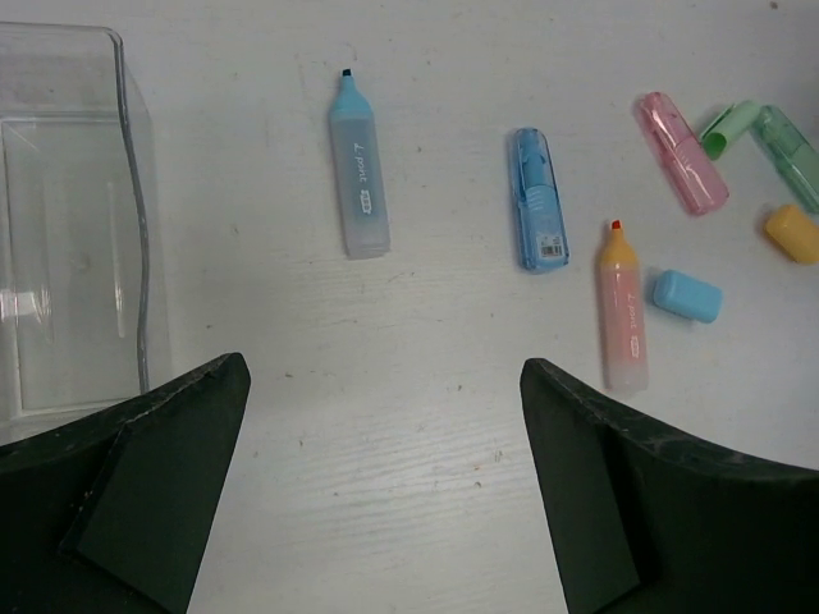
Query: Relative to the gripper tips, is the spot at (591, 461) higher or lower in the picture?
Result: lower
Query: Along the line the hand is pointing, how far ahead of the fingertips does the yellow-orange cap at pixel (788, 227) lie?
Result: 169 mm
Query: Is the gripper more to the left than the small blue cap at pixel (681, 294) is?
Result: yes
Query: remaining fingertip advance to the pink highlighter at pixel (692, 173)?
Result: 187 mm
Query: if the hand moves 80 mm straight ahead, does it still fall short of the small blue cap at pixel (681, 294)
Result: yes
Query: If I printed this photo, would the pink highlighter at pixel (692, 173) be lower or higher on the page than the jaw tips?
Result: higher
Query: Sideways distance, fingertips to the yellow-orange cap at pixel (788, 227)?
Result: 259 mm right
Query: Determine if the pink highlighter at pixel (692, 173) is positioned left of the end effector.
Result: no
